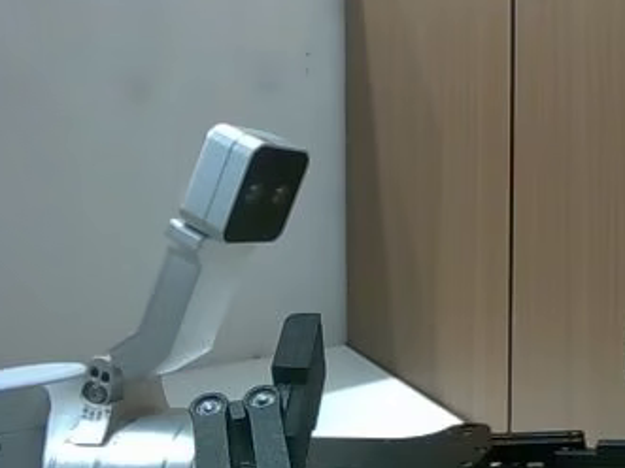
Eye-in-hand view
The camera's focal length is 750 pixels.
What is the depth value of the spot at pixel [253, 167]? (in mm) 283 millimetres
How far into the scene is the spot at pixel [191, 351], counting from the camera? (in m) 0.320 metres
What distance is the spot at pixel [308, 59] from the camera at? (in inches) 35.5 inches
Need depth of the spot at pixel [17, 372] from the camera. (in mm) 361 millimetres
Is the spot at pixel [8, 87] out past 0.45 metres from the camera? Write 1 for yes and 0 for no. 1
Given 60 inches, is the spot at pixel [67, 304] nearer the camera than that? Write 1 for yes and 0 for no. 1
